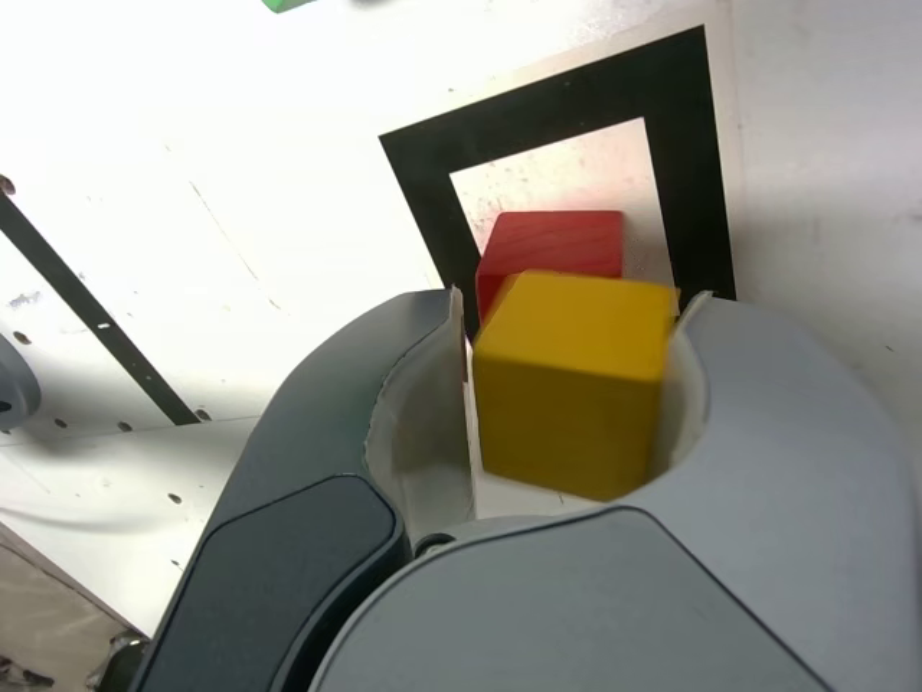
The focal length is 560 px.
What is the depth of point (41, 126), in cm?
20.9
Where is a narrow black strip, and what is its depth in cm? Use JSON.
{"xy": [175, 411], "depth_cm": 30.4}
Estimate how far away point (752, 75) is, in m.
0.146
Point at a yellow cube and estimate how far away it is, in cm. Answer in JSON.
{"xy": [552, 395], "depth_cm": 11.2}
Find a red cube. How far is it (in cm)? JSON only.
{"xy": [555, 241], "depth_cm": 16.7}
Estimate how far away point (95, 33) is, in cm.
18.1
